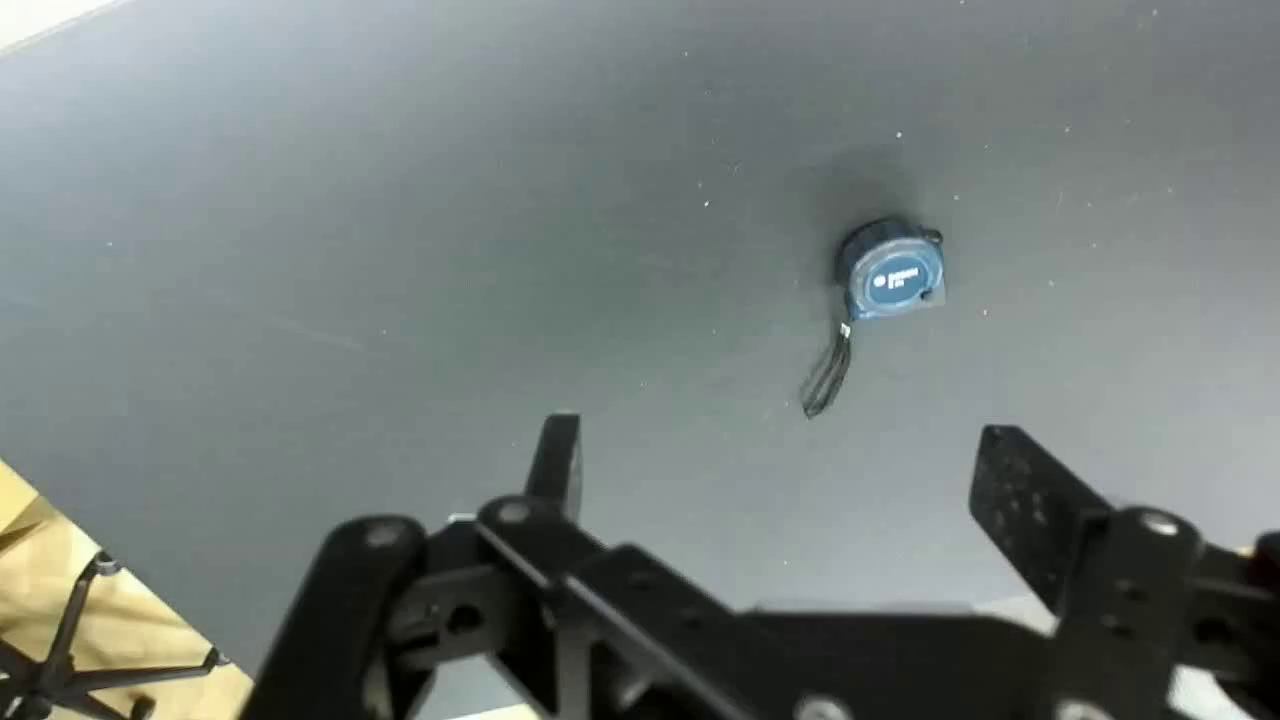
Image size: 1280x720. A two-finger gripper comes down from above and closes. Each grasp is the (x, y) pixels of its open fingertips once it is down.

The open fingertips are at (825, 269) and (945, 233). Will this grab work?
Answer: Yes

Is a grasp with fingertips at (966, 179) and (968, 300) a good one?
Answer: No

